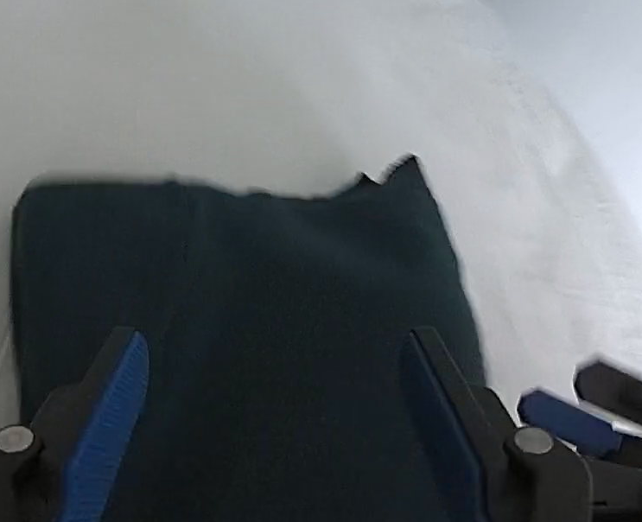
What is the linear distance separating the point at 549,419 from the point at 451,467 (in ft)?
0.68

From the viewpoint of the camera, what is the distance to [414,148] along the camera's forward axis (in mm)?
479

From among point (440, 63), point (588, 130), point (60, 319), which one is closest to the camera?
point (60, 319)

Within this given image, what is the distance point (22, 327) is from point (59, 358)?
20mm

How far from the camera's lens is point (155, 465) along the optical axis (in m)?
0.18

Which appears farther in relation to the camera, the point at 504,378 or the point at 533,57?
the point at 533,57

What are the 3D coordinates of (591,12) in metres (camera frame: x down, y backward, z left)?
(-0.917, -1.704, -1.084)

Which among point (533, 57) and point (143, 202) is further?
point (533, 57)

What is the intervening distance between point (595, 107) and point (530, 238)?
4.834 ft

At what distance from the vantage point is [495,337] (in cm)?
38.6

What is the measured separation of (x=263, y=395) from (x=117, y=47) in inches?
9.90

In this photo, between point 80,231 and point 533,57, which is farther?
point 533,57

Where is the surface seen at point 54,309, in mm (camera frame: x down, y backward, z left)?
(22, -191, 104)

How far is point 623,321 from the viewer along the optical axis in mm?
552

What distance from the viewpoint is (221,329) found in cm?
22.2

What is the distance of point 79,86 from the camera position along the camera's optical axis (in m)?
0.28

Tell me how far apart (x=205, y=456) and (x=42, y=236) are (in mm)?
114

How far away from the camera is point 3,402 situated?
0.560ft

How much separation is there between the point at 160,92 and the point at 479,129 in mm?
421

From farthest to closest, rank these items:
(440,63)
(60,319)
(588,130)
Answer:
1. (588,130)
2. (440,63)
3. (60,319)

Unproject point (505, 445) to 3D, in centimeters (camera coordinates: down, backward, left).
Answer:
(3.1, -8.0, -3.1)

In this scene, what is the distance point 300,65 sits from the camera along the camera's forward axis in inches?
17.55

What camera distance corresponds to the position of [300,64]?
0.45 meters
